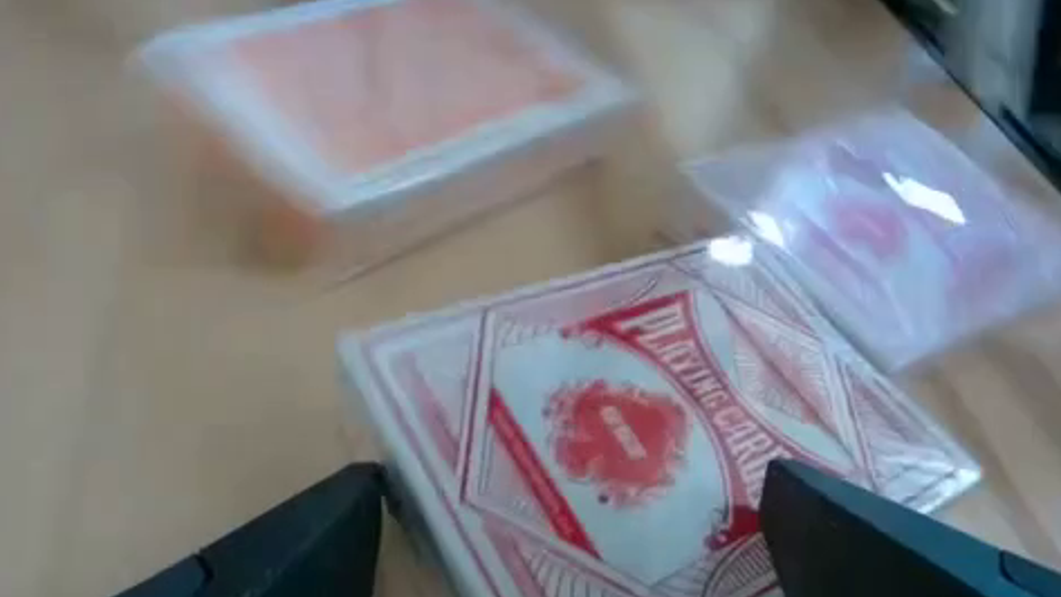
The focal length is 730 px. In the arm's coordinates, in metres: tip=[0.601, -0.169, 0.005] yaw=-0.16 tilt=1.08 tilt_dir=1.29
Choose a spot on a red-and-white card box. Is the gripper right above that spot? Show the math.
Red-and-white card box: pixel (638, 463)
Where the gripper would land: (585, 494)
Gap right in the image ≈ 0.006 m
Gap up in the image ≈ 0.003 m
Image right, in the arm's axes = (cos(yaw), sin(yaw)) = (cos(-0.16), sin(-0.16)) = (0.987, -0.159)
Image up, in the arm's axes = (-sin(yaw), cos(yaw)) = (0.159, 0.987)
Move = gap right · image right + gap up · image up = 0.006 · (0.987, -0.159) + 0.003 · (0.159, 0.987) = (0.006, 0.002) m
New position = tip + move = (0.601, -0.169) + (0.006, 0.002) = (0.607, -0.167) m
Distance to move = √(0.006² + 0.002²) = 0.006 m
Lined up (within 0.02 m)? 0.006 < 0.02, so yes
